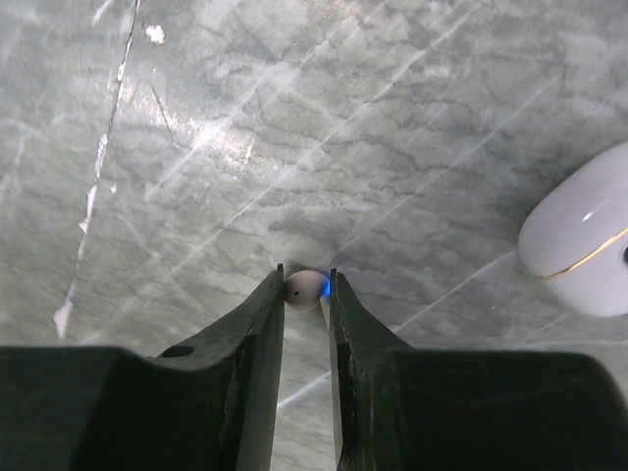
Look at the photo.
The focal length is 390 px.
Compared with pixel (x=121, y=267), is pixel (x=284, y=134) closer to the camera? True or false?

True.

Estimate how far from the lens pixel (x=504, y=296) is. Reply in plain English.

From where the picture was taken, pixel (x=504, y=296) is about 14.4 centimeters away.

How much extra distance from the camera does pixel (x=142, y=162) have compared with pixel (x=611, y=247)? Reply in plain English.

The depth of pixel (x=142, y=162) exceeds that of pixel (x=611, y=247) by 3.9 centimeters.

Quick one: depth of pixel (x=46, y=295)? Reply in plain English.

The distance from the camera to pixel (x=46, y=295) is 18.0 centimeters.

Depth to pixel (x=121, y=269), please. Reply in plain English.

Along the camera's viewing axis, pixel (x=121, y=269) is 16.8 centimeters out.

How far is pixel (x=284, y=134) from pixel (x=504, y=296)? Reply in plain English.

The distance separating pixel (x=284, y=134) and pixel (x=504, y=296) is roughly 10.1 centimeters.

